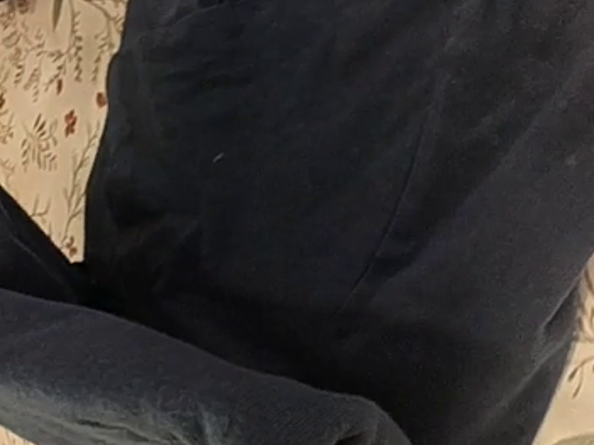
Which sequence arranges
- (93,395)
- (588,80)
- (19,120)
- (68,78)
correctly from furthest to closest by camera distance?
1. (19,120)
2. (68,78)
3. (588,80)
4. (93,395)

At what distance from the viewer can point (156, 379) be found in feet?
0.331

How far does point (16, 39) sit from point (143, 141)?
229 mm

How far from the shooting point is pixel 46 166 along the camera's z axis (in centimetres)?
36.6

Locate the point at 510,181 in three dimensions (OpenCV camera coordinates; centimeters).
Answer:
(6.2, -1.1, 16.0)

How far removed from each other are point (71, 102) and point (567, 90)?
29.5 centimetres

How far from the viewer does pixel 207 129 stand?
24.0 centimetres

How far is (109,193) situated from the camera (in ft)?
0.927

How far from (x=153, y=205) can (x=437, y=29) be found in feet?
0.503

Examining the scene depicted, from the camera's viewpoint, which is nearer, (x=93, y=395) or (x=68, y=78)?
(x=93, y=395)

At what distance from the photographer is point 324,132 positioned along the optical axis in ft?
0.673

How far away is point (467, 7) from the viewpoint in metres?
0.163

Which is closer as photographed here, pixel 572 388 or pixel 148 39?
pixel 572 388

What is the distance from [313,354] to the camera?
0.205m

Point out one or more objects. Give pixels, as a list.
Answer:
- taut band (114, 388)

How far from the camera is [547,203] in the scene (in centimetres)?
15.3

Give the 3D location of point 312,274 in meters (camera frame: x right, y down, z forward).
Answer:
(0.006, 0.019, 0.208)

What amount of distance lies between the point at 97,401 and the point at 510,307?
0.114 metres
